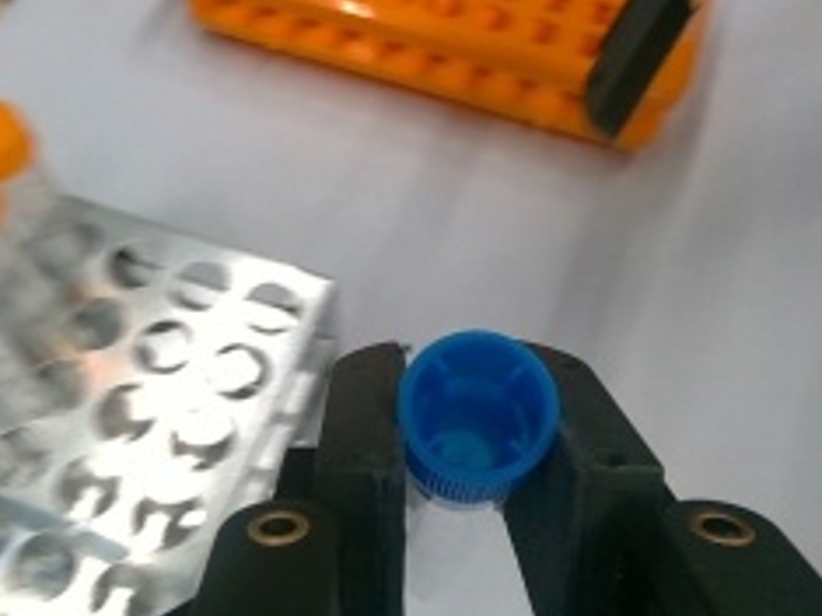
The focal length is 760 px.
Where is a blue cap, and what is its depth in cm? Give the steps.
Pixel: (480, 397)
Opposite edges: (479, 330), (479, 502)
Apparent size = 502 - 330 = 172 px
Real size ≈ 2.0 cm
Distance from the camera = focal length * real size / apparent size = 760 * 2.0 / 172 = 8.8 cm
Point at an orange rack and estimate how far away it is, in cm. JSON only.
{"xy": [463, 15], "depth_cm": 33.3}
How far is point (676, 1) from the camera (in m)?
0.194
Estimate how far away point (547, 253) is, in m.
0.336
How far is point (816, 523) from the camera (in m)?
0.285
